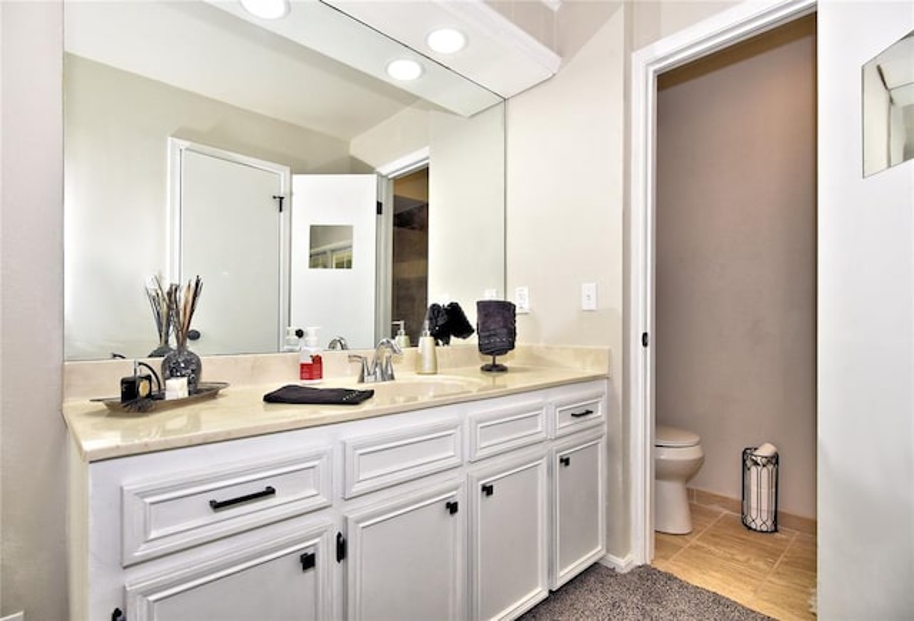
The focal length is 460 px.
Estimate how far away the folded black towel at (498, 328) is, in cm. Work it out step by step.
Opposite edges: (495, 300), (495, 356)
Actual span ≈ 24.5 cm
Span in the image = 356 − 300 = 56 px
Depth = focal length × actual span / span in the image = 460 × 24.5 / 56 = 201.2 cm
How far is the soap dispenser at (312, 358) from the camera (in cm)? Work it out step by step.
Opposite edges: (311, 327), (311, 382)
Actual span ≈ 19.3 cm
Span in the image = 382 − 327 = 55 px
Depth = focal length × actual span / span in the image = 460 × 19.3 / 55 = 161.4 cm
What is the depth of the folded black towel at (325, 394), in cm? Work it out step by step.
Opposite edges: (264, 394), (373, 396)
Actual span ≈ 29.0 cm
Span in the image = √((373 − 264)² + (396 − 394)²) = 109 px
Depth = focal length × actual span / span in the image = 460 × 29.0 / 109 = 122.4 cm
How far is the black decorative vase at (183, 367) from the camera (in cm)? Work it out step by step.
Opposite edges: (190, 349), (190, 393)
Actual span ≈ 11.8 cm
Span in the image = 393 − 349 = 44 px
Depth = focal length × actual span / span in the image = 460 × 11.8 / 44 = 123.4 cm
